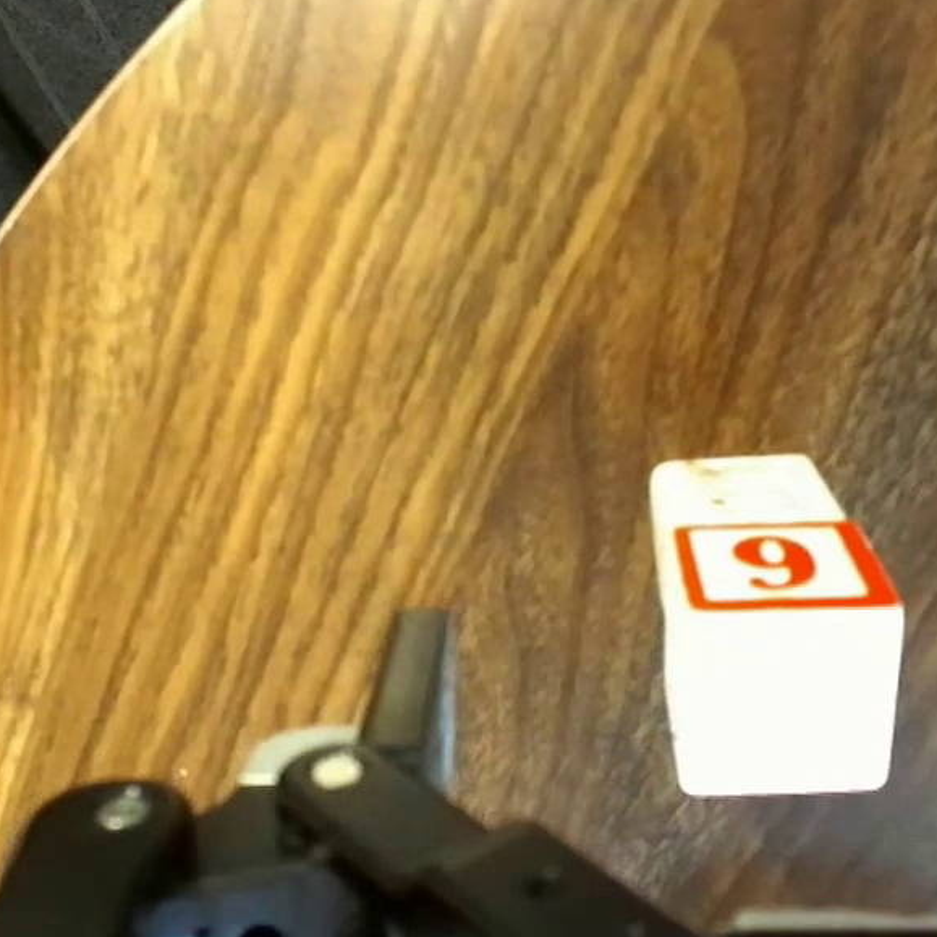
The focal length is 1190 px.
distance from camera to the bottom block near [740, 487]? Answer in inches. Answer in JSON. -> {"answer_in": 7.9}
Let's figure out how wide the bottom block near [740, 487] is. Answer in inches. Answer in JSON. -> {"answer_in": 1.3}
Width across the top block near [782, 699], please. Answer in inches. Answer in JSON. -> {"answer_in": 1.3}
